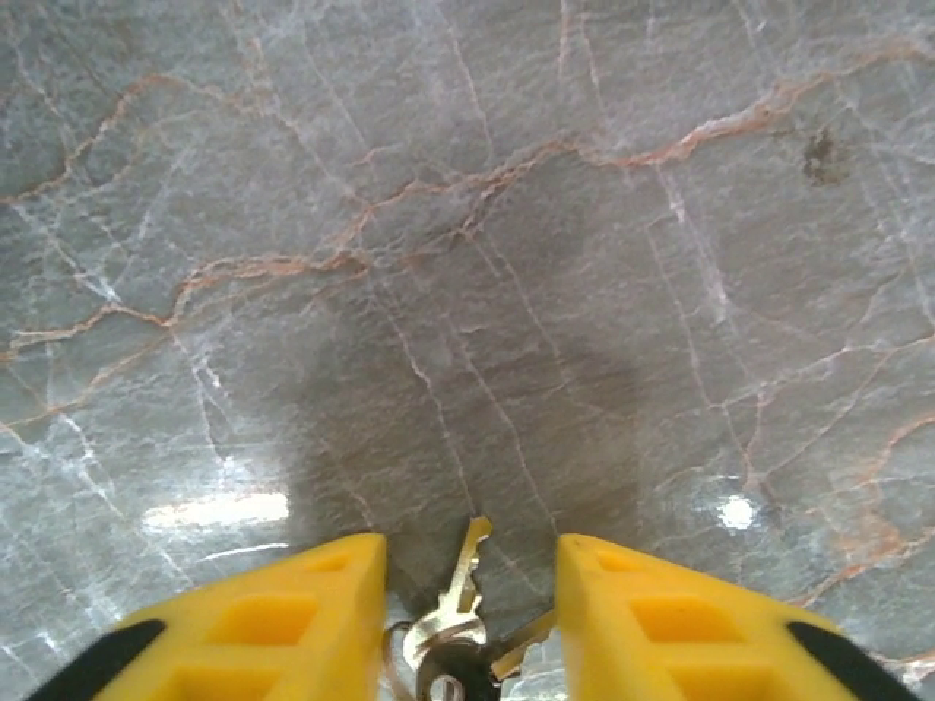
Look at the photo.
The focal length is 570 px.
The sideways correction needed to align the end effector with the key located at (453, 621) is 0.4 cm left.
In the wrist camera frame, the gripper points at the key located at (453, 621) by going down.
